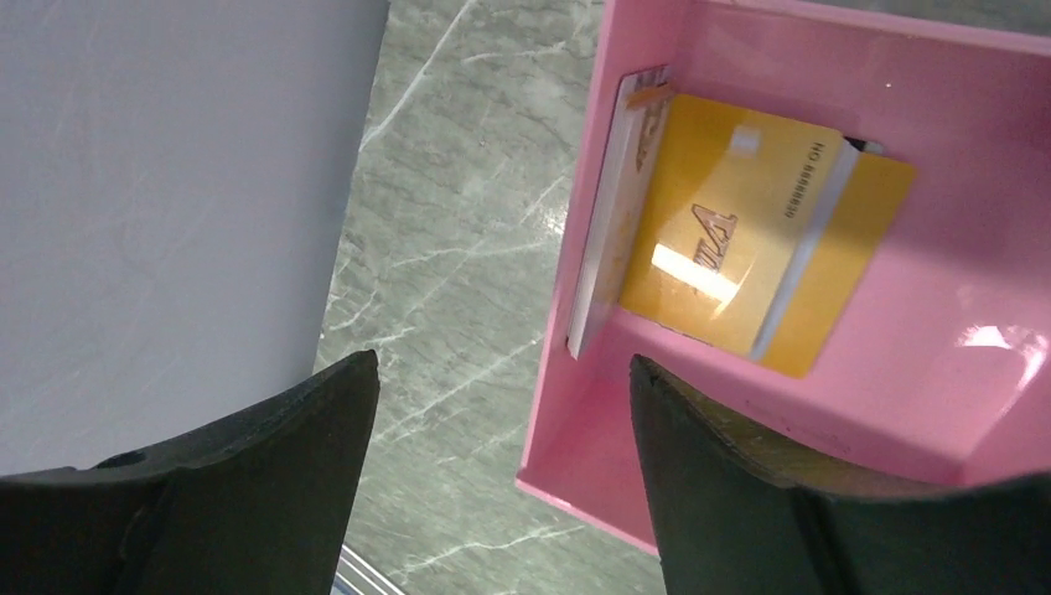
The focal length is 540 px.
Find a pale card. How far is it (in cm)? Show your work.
Location: (615, 223)
Opposite edges: (579, 356), (651, 68)
Apparent size = sqrt((651 - 579)**2 + (356 - 68)**2) = 297 px
Actual size ~ 9.5 cm
Distance from the camera = focal length * actual size / apparent size = 540 * 9.5 / 297 = 17.3 cm
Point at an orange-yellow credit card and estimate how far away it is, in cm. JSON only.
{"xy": [764, 267], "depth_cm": 19.3}
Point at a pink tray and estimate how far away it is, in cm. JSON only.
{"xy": [979, 408], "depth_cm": 18.8}
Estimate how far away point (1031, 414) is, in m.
0.173
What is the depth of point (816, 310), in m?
0.193
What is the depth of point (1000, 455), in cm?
18.1
